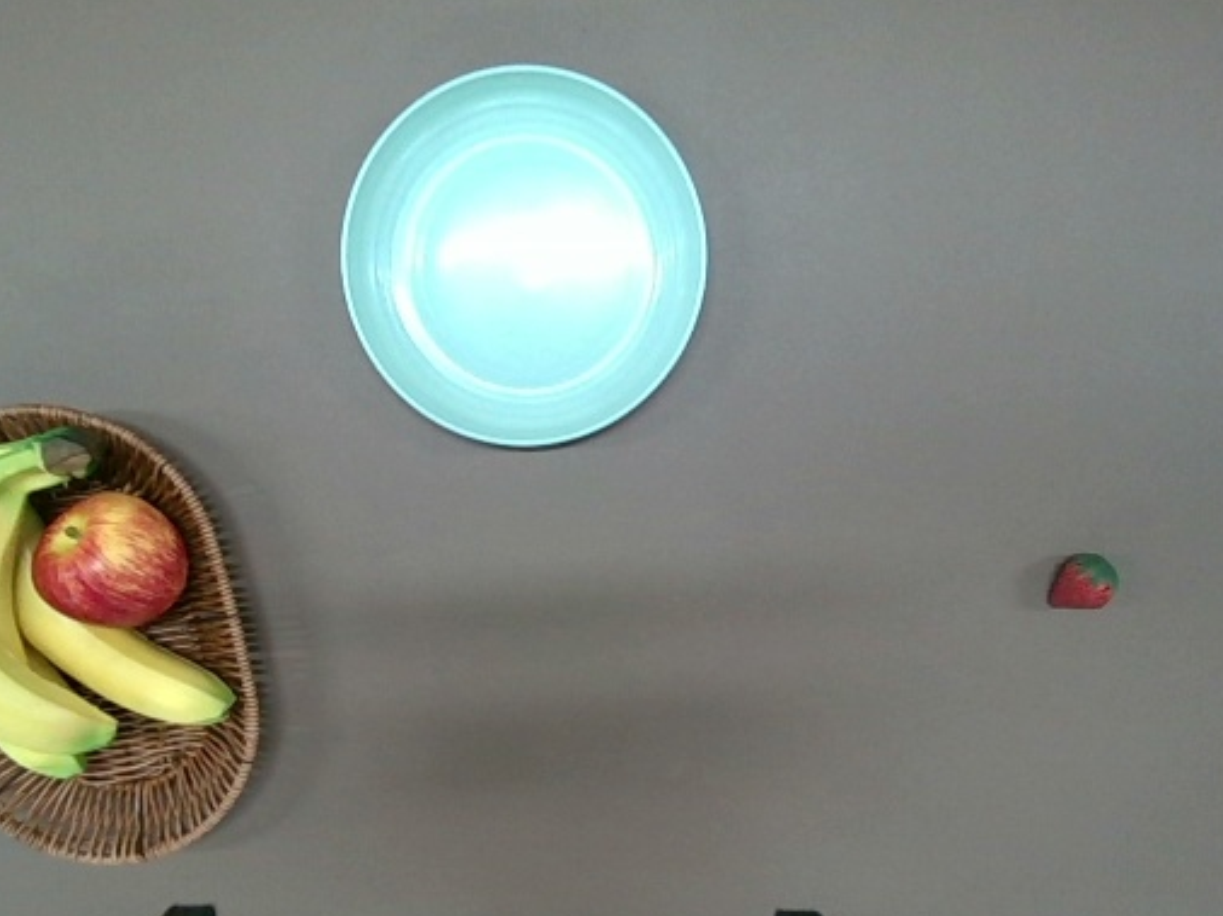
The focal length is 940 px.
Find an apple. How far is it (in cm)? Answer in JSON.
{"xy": [107, 564], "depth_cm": 50.4}
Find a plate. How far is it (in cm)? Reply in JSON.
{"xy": [520, 230], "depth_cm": 51.7}
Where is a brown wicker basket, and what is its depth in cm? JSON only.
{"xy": [160, 781], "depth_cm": 57.8}
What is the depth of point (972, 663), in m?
0.564
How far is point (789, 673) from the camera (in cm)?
56.7
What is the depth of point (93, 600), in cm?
50.9
